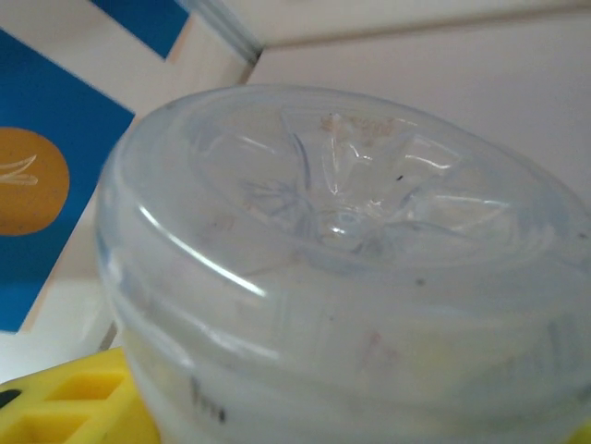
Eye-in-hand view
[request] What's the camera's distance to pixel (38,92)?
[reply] From the lens, pixel (38,92) is about 52.5cm away.
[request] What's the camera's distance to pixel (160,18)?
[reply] From the lens, pixel (160,18) is about 61.3cm away.
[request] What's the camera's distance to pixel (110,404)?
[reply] From the lens, pixel (110,404) is about 6.0cm away.
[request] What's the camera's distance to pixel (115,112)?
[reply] From the lens, pixel (115,112) is about 60.3cm away.
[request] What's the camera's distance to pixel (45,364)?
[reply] From the lens, pixel (45,364) is about 62.6cm away.
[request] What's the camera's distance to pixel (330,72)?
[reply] From the lens, pixel (330,72) is about 55.1cm away.
